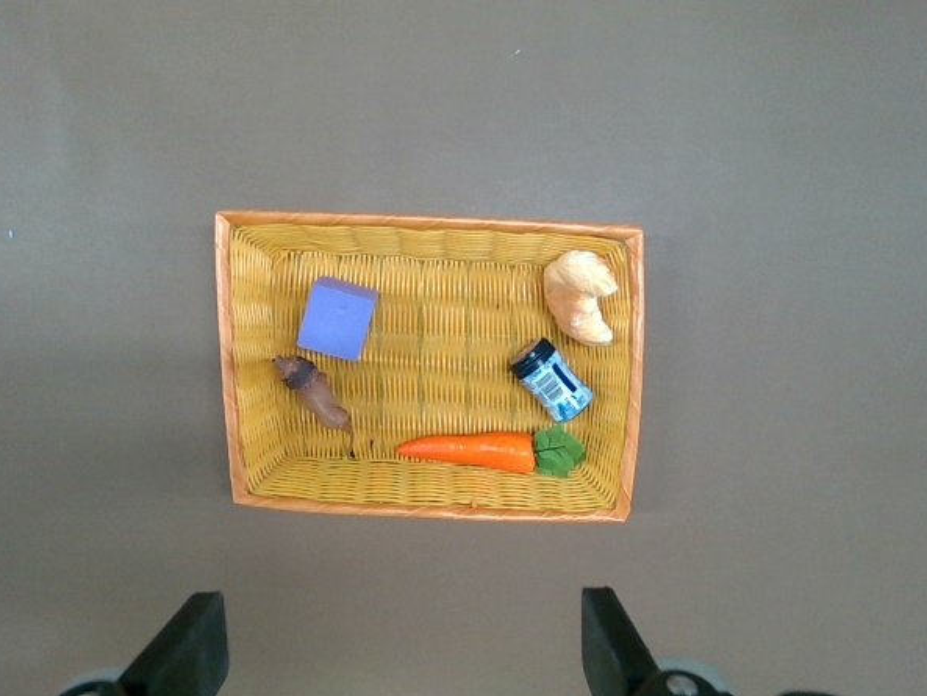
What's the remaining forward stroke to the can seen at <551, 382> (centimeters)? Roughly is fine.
43 centimeters.
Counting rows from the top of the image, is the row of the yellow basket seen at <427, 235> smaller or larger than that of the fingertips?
Smaller.
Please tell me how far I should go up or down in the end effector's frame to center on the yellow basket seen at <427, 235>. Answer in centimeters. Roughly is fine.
Up 14 centimeters.
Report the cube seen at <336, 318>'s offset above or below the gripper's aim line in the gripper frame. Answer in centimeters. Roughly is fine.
Up 7 centimeters.
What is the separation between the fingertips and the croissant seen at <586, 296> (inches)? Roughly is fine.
17 inches.
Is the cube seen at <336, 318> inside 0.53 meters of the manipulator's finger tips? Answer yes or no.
Yes.
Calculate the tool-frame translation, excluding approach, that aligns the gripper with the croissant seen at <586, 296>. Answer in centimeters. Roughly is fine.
Right 14 centimeters, up 9 centimeters.
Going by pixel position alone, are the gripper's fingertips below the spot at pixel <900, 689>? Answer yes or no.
No.
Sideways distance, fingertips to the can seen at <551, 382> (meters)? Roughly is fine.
Right 0.12 meters.
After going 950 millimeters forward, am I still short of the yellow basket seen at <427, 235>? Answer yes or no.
No.
